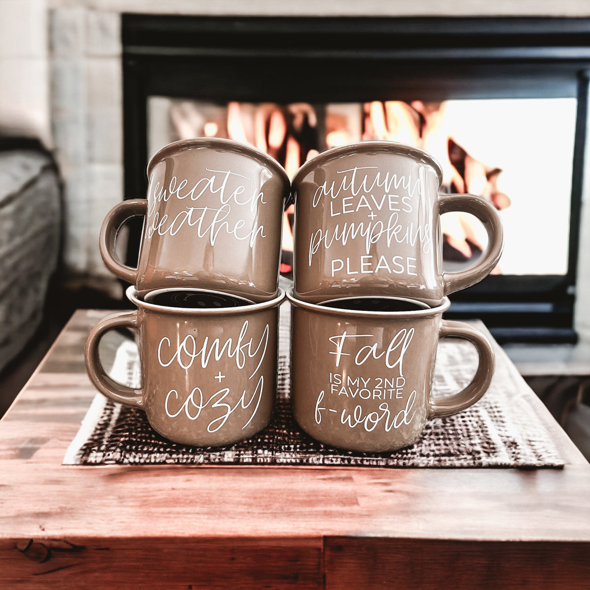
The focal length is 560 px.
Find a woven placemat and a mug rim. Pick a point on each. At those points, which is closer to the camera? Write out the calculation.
Woven placemat: at (290, 445), depth ~ 34.8 cm
Mug rim: at (368, 312), depth ~ 31.5 cm
Depths: 31.5 < 34.8
Closer to the camera: mug rim
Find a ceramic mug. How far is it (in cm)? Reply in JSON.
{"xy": [380, 226], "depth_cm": 31.7}
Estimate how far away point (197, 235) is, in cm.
31.6
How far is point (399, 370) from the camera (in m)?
0.324
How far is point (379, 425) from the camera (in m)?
0.330
